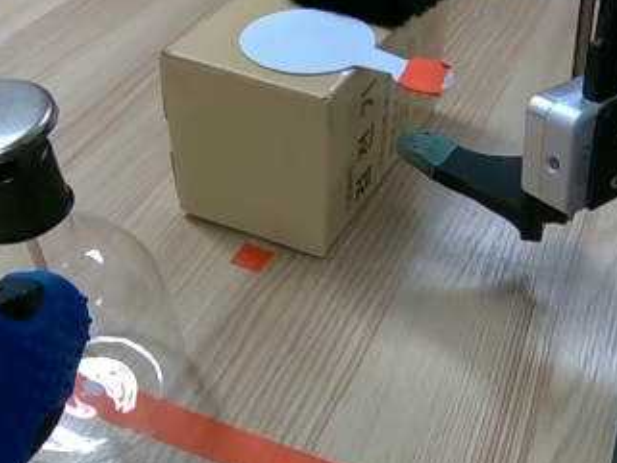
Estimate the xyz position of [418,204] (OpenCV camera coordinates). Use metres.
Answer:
(0.067, -0.016, 0.462)

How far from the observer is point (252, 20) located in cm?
42.0

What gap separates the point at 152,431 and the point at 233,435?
0.04 m

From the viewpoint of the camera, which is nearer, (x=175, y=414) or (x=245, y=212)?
(x=175, y=414)

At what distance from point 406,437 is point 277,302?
0.10 metres

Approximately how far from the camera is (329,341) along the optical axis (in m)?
0.38

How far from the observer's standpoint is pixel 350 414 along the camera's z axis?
0.35 meters

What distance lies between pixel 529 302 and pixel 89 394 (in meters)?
0.23

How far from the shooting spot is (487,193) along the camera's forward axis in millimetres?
373

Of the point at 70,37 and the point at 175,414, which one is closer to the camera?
the point at 175,414

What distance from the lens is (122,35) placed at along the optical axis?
2.091ft

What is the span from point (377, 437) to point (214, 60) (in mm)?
202

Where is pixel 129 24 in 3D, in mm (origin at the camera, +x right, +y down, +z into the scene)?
(-151, -175, 652)

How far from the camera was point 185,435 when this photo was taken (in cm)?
33.8

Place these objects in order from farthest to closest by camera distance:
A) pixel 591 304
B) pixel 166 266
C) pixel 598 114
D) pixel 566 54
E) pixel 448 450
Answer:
pixel 566 54
pixel 166 266
pixel 591 304
pixel 448 450
pixel 598 114

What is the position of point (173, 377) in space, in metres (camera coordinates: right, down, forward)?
(-0.059, 0.065, 0.331)

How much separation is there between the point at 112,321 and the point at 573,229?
0.894 feet

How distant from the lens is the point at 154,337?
12.50 inches

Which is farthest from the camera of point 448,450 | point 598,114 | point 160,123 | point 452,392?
point 160,123

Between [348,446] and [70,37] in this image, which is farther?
[70,37]

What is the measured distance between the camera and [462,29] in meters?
0.63

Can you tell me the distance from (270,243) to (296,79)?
0.343 feet

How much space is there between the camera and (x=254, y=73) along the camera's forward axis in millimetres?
378
